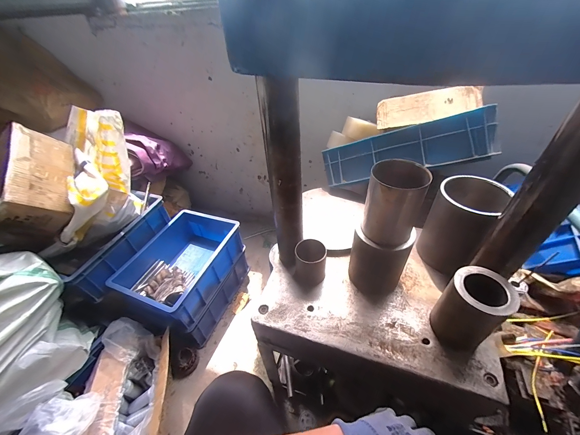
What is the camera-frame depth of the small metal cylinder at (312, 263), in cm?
57.1
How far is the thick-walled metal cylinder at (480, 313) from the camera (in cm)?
43.7
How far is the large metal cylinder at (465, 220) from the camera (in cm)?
54.4
